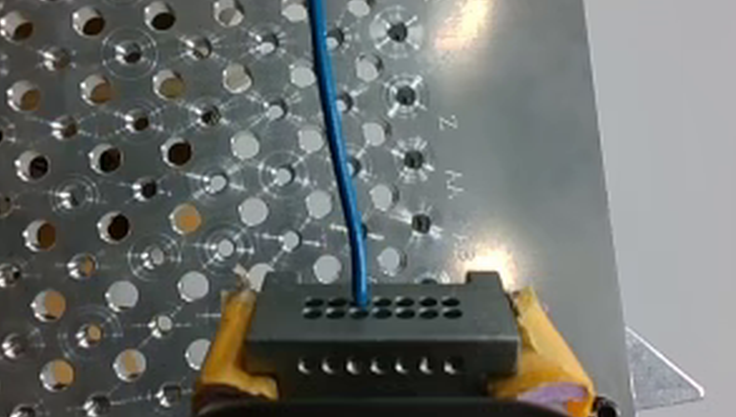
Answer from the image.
the surface at (694, 151) depth (from camera) (centimeters): 26
the surface at (460, 375) or the surface at (636, 31) in front: surface at (460, 375)
the surface at (694, 151) ↔ the surface at (470, 76) distance (centimeters): 9
